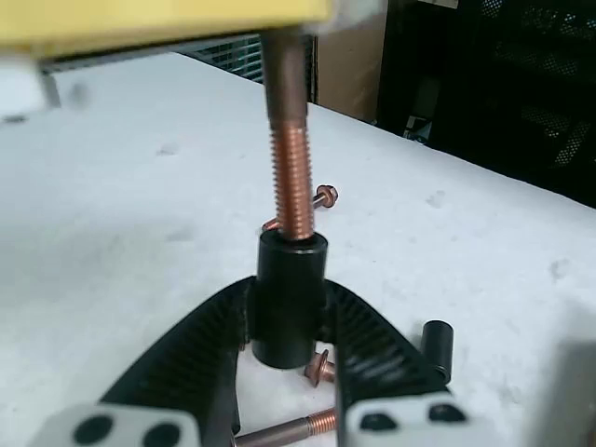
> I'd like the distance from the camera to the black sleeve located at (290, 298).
0.116 metres
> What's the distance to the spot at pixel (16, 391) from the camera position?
0.198 metres
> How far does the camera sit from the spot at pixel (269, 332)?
0.121 metres
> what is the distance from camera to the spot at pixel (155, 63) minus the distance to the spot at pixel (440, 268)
0.233 metres
